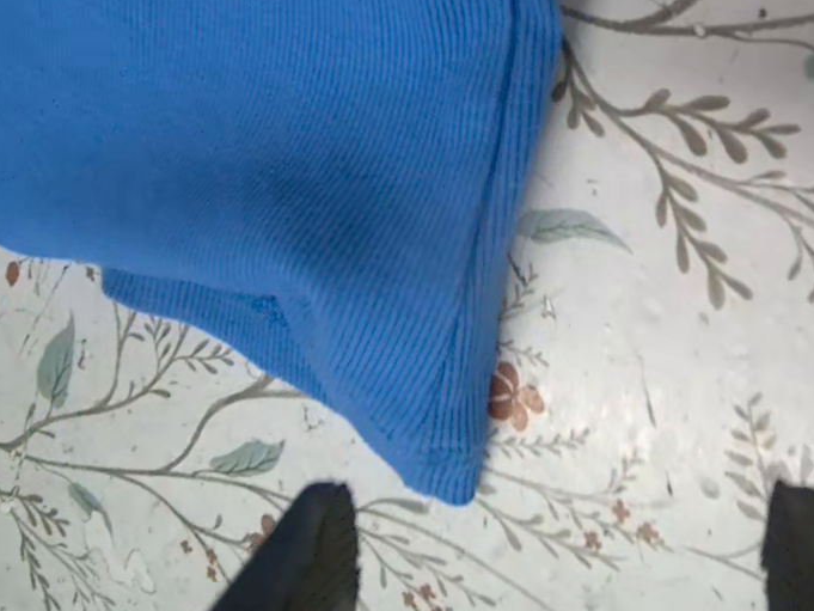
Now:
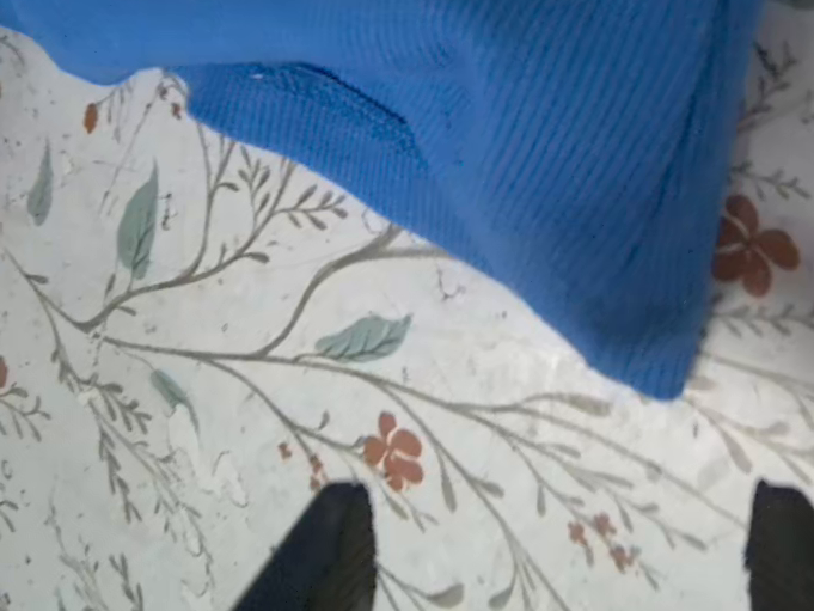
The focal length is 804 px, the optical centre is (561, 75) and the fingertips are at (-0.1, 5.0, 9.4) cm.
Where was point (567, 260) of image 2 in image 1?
[394, 404]
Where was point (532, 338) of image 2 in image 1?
[373, 458]
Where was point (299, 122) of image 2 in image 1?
[193, 295]
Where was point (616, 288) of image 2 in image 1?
[428, 424]
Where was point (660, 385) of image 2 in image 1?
[460, 491]
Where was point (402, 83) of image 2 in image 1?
[272, 275]
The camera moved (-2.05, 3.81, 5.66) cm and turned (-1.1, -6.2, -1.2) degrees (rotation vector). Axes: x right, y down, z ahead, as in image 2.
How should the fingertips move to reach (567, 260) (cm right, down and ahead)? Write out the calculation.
Same point in image 1: (394, 404)
Lens distortion: small, but non-square pixels can throw off triangulation
Estimated depth ≈ 11.5 cm
Right of the camera = (x − centre x) × depth ÷ focal length = (567 − 561) × 11.5 ÷ 804 = 0.1 cm
Down from the camera = (y − centre y) × depth ÷ focal length = (260 − 75) × 11.5 ÷ 804 = 2.6 cm
Offset = (right, down, depth) − fingertips = (0.1, 2.6, 11.5) − (-0.1, 5.0, 9.4) = (0.2, -2.4, 2.1) cm
Between the fingers? no
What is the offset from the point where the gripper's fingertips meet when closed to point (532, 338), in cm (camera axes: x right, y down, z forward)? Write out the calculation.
Same point in image 1: (373, 458)
Lens distortion: small, but non-square pixels can throw off triangulation
Estimated depth ≈ 14.0 cm
Right of the camera ≈ -0.5 cm
Down from the camera ≈ 4.3 cm
Offset = (right, down, depth) − fingertips = (-0.5, 4.3, 14.0) − (-0.1, 5.0, 9.4) = (-0.4, -0.7, 4.6) cm
Between the fingers? no
